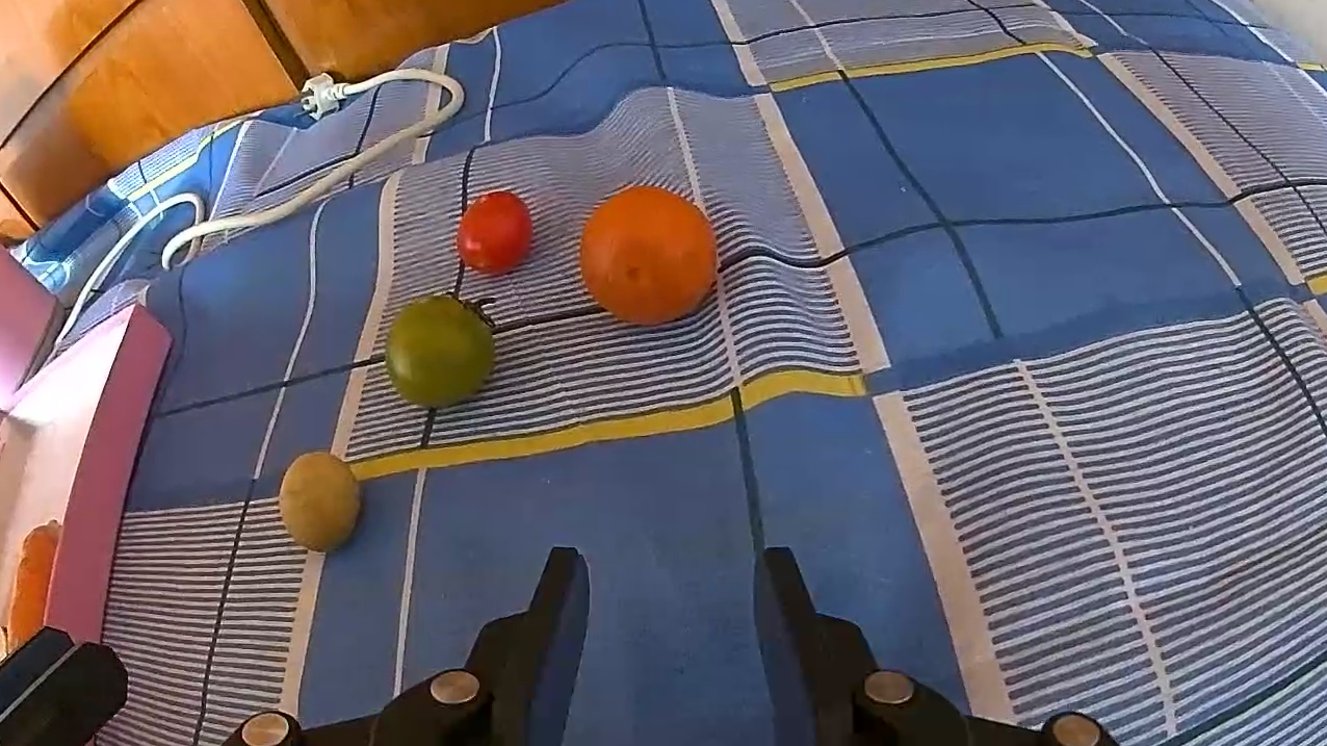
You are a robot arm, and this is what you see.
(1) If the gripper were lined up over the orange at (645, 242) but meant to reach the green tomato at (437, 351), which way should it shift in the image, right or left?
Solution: left
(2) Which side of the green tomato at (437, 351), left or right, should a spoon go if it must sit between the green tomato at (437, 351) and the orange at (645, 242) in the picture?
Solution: right
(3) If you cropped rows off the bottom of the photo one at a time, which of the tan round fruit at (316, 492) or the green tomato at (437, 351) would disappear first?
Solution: the tan round fruit
